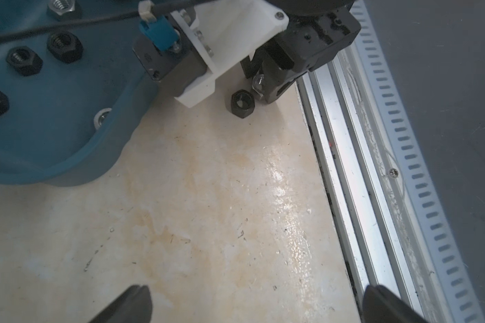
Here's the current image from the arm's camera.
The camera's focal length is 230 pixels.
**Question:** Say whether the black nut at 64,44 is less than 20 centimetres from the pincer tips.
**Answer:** No

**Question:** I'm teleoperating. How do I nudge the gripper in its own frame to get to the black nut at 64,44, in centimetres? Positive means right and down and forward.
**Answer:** [-17.6, -8.1, 18.1]

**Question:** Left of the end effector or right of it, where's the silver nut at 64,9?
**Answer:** left

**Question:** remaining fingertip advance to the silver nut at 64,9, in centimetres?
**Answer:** 20.1

